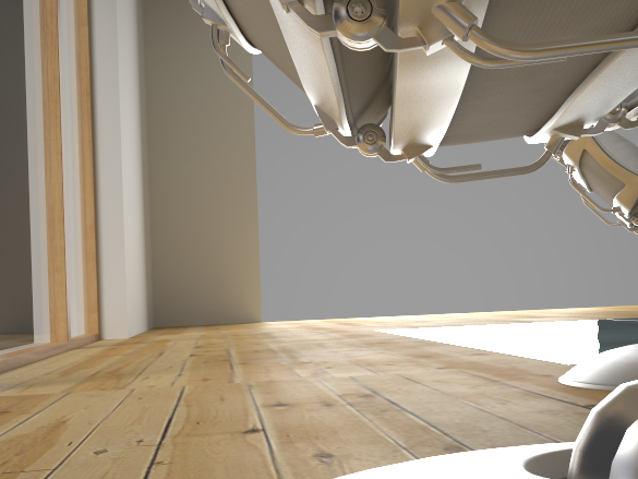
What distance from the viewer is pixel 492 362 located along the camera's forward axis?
208 centimetres

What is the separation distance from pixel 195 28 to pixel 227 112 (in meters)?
0.63

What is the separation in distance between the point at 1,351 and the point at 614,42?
8.35 ft

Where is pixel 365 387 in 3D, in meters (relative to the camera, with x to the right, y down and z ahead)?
(0.08, 0.25, 1.65)

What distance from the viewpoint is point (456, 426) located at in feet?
3.68

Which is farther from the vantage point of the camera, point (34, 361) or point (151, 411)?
point (34, 361)

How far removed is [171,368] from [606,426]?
2.01 meters

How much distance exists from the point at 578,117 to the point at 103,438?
80 cm

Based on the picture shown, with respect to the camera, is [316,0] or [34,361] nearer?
[316,0]

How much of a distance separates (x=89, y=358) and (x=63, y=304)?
0.72m

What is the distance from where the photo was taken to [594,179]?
1.44m

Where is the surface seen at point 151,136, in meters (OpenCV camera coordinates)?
(-1.16, -0.71, 6.89)

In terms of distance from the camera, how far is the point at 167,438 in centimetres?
115

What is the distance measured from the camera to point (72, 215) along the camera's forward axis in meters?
4.11

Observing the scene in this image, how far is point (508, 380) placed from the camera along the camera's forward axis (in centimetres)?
166

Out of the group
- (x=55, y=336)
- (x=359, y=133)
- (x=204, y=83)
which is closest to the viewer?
(x=359, y=133)

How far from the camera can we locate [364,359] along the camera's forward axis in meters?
2.39

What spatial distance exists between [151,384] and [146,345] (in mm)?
1925

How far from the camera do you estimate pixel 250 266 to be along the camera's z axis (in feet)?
22.6

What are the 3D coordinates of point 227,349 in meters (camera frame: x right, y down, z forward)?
(-0.30, 0.36, 3.20)

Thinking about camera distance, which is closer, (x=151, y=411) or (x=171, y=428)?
(x=171, y=428)

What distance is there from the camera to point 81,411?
4.90 ft

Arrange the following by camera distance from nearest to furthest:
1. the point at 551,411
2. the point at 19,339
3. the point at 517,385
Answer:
the point at 551,411, the point at 517,385, the point at 19,339
